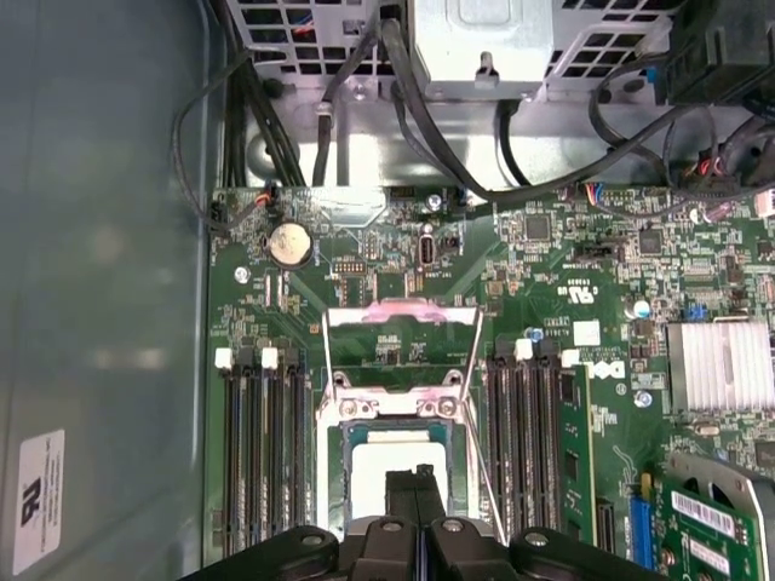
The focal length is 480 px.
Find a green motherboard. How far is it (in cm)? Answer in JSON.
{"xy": [501, 333], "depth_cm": 23.5}
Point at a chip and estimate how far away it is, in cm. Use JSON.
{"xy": [537, 224], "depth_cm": 24.2}
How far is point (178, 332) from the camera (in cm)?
20.2
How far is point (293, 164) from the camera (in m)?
0.251
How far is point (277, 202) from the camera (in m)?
0.232
